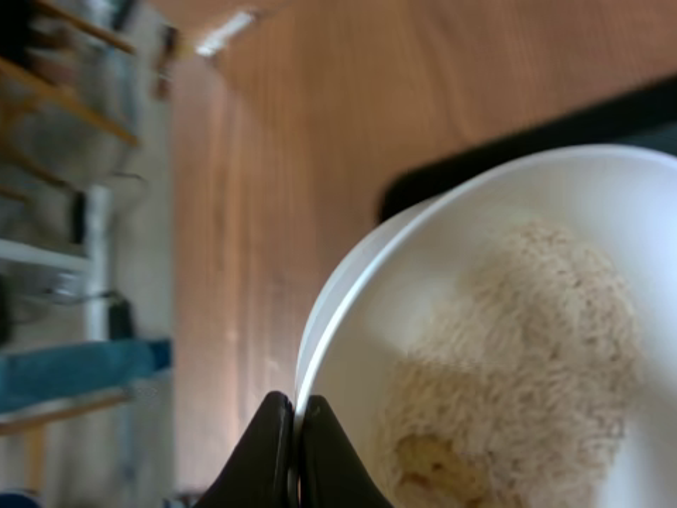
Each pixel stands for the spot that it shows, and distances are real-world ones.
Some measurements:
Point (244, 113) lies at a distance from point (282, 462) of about 38 centimetres.
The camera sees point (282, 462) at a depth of 7 centimetres.
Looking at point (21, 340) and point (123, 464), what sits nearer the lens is point (123, 464).
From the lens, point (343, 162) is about 35 centimetres away.
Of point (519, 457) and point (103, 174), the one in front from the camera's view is point (519, 457).
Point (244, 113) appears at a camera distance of 41 centimetres.
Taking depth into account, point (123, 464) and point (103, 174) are 93 centimetres apart.
